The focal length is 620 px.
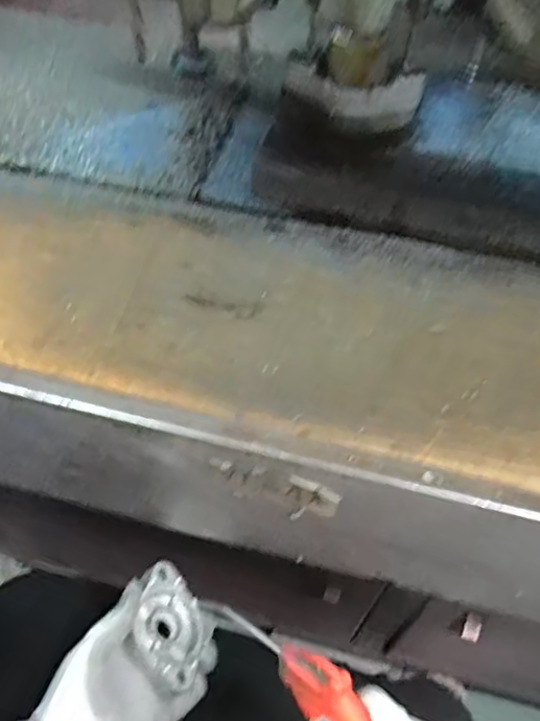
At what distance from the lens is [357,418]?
0.373m

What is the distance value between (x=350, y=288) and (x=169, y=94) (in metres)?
0.324

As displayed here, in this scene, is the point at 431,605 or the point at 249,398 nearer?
the point at 249,398

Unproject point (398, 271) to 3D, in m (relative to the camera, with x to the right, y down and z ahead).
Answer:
(0.090, -0.061, 0.440)

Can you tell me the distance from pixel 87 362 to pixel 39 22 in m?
0.498

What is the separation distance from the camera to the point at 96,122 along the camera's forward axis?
0.585 meters

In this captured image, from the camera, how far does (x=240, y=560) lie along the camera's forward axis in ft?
2.928

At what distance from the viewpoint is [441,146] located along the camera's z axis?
48.1 centimetres

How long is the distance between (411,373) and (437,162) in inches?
6.92

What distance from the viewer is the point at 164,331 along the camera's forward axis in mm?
414

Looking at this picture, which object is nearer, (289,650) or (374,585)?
(289,650)

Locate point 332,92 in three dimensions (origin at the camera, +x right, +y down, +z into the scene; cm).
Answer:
(4.5, -19.4, 46.9)

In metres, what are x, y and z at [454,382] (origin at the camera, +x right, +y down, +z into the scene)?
(0.116, 0.015, 0.389)

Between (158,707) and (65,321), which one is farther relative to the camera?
(158,707)

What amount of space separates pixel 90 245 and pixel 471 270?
27.5 centimetres

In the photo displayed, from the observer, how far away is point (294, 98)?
0.485m

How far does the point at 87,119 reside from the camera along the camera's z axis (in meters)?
0.588

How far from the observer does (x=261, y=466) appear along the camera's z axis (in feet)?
1.137

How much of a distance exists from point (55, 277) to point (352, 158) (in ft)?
0.766

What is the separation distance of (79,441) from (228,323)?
0.123m

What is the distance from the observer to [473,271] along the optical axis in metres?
0.445

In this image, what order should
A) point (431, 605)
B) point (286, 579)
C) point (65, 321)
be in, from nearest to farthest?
point (65, 321) → point (431, 605) → point (286, 579)

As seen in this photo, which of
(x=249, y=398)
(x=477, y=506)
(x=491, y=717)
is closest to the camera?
(x=477, y=506)
